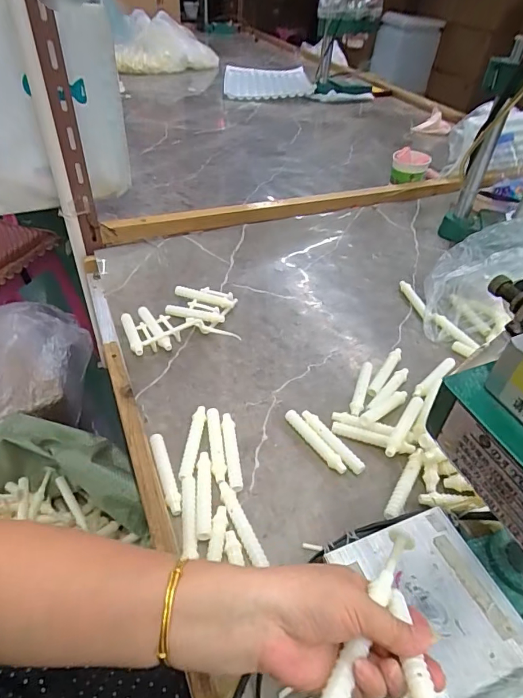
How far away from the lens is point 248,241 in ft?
2.63

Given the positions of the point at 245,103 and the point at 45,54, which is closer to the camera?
the point at 45,54

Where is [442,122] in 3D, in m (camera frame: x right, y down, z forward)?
(0.512, -0.640, 1.229)

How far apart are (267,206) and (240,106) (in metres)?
0.76

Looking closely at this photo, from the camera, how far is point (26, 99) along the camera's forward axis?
0.58 metres

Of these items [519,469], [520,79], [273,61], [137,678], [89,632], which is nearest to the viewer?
[519,469]

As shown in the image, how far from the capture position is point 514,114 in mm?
862

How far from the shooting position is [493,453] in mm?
175

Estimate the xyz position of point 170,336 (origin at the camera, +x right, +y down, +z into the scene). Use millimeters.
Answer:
(-124, -17, 592)

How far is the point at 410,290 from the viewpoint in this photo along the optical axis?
2.318 ft

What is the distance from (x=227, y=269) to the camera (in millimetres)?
753

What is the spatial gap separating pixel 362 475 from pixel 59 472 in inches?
20.37

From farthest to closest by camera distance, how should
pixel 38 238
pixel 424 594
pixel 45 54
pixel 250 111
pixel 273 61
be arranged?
pixel 273 61 > pixel 250 111 > pixel 38 238 > pixel 45 54 > pixel 424 594

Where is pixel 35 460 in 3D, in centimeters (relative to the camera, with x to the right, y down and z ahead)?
(-36.7, 18.2, 70.5)

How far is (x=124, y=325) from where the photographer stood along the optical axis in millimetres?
620

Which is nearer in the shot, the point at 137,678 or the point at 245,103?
the point at 137,678

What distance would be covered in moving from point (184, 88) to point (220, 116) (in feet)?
1.28

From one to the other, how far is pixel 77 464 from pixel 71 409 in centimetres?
19.7

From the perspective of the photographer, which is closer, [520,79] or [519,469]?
[519,469]

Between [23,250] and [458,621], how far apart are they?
3.849 feet

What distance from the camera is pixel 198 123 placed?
4.055 ft

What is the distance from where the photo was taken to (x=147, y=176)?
3.007ft

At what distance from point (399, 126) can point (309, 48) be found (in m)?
0.88
